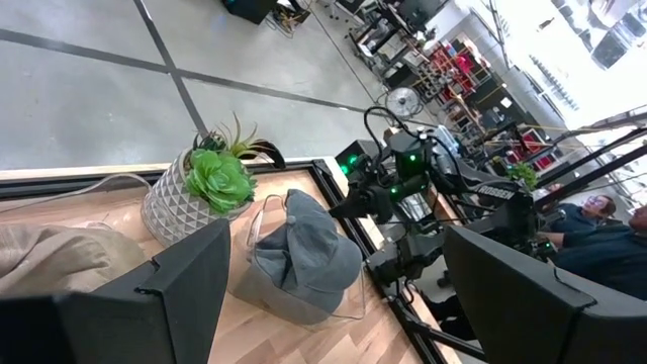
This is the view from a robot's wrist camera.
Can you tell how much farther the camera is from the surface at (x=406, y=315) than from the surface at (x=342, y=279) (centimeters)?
approximately 26.2 cm
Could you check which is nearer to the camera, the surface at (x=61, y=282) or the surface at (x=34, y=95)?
the surface at (x=61, y=282)
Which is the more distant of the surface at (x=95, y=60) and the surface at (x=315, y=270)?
the surface at (x=95, y=60)
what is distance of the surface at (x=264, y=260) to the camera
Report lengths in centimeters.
approximately 56.5 cm
